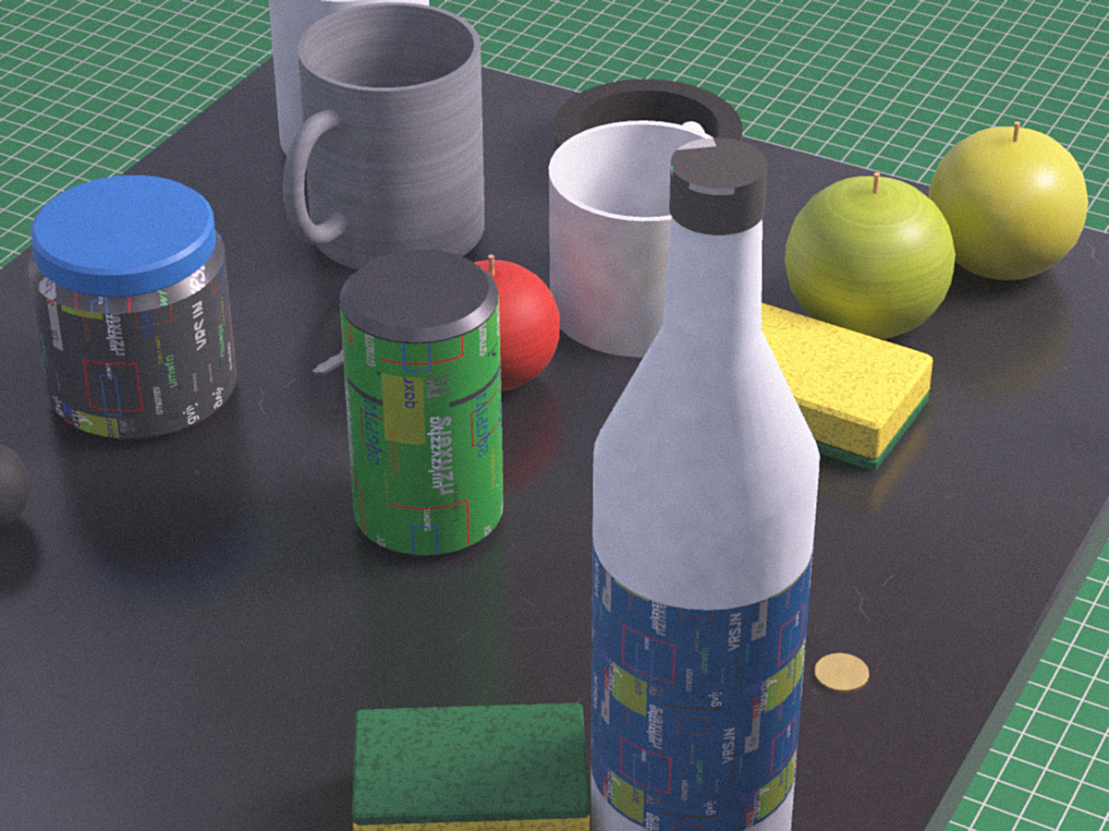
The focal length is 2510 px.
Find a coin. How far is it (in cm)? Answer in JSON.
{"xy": [841, 673], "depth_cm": 102.7}
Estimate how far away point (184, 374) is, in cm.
113.6
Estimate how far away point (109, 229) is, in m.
1.123
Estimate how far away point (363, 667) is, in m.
1.033
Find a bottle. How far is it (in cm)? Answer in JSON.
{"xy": [702, 536], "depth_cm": 81.7}
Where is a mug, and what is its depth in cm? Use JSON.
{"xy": [388, 138], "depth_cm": 121.6}
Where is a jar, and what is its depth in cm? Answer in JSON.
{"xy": [132, 307], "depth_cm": 110.6}
